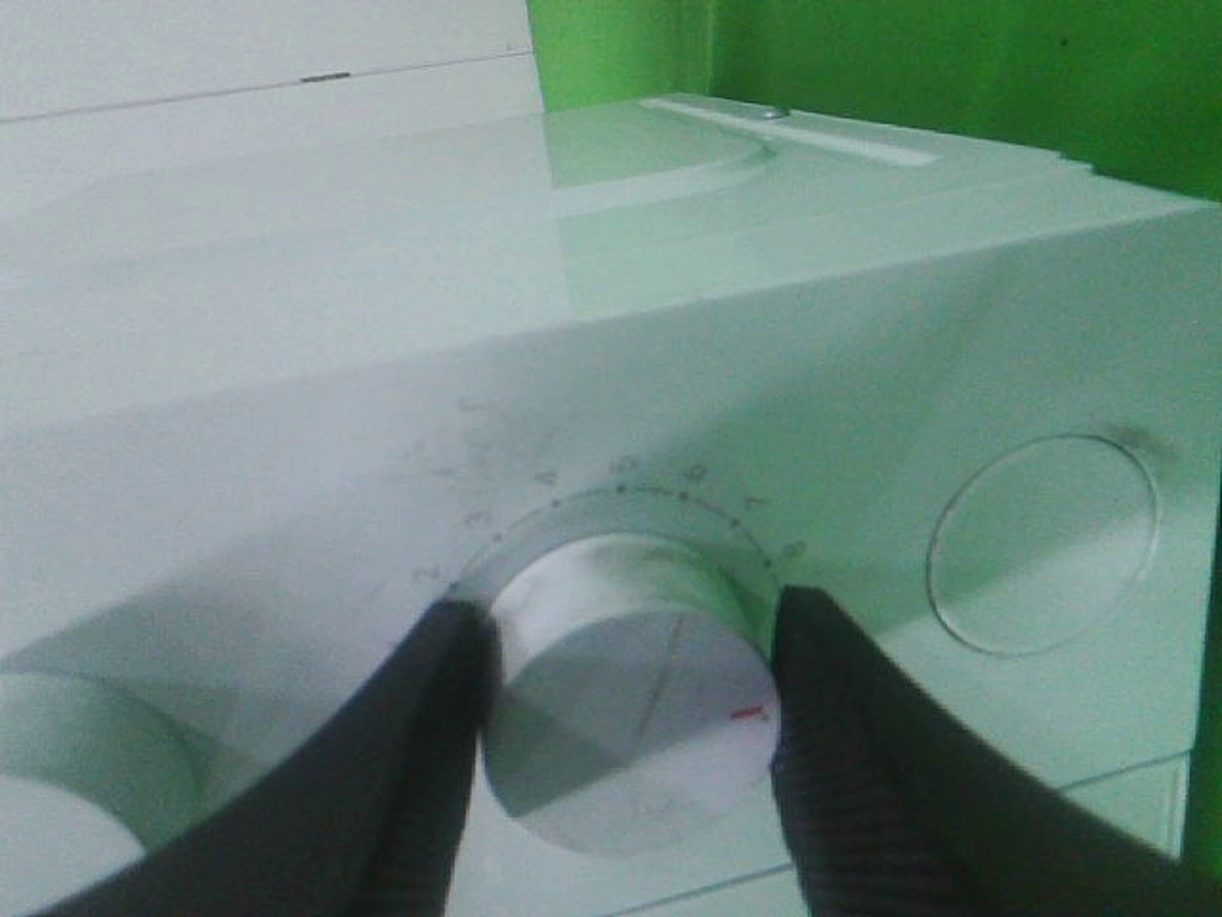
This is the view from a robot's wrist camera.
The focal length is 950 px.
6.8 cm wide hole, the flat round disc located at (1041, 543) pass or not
yep

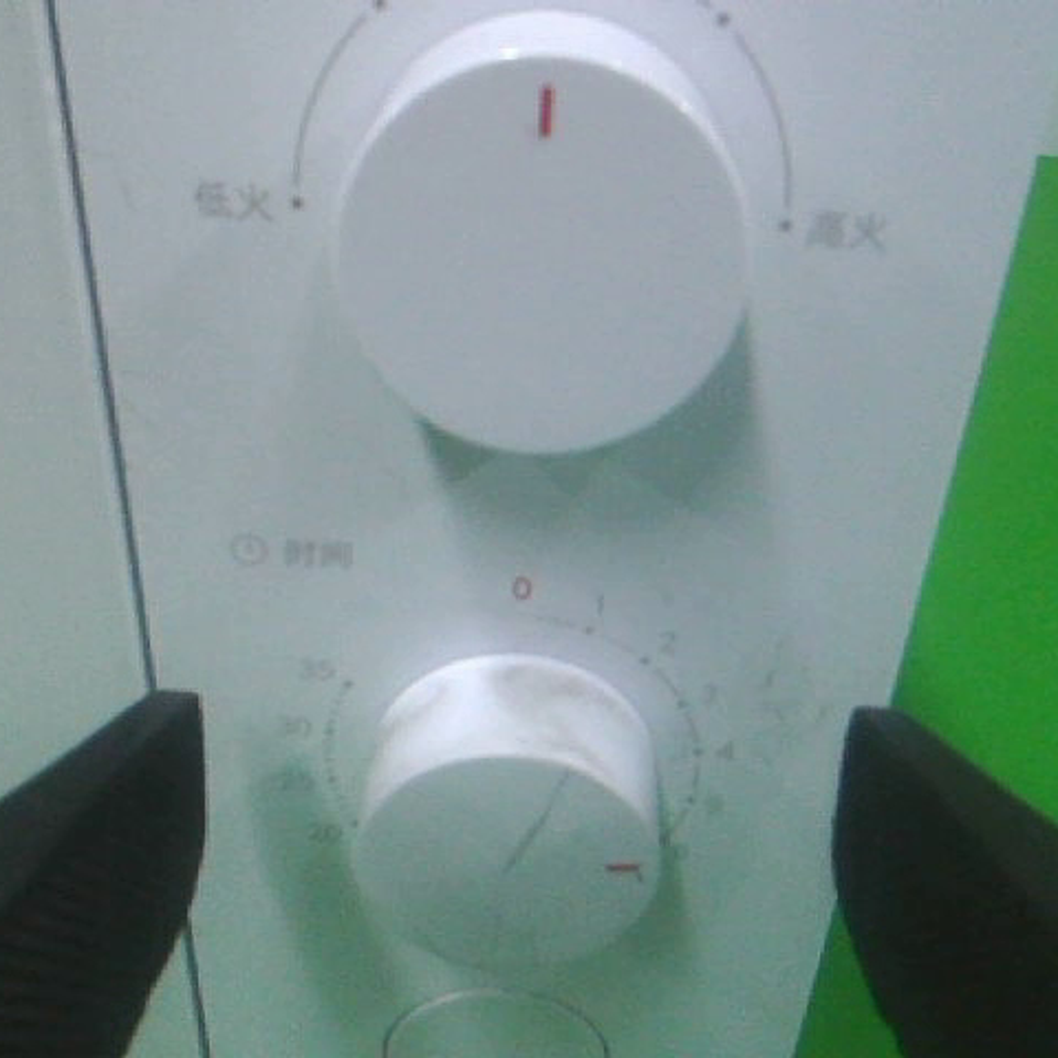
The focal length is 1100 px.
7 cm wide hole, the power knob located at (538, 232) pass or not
yep

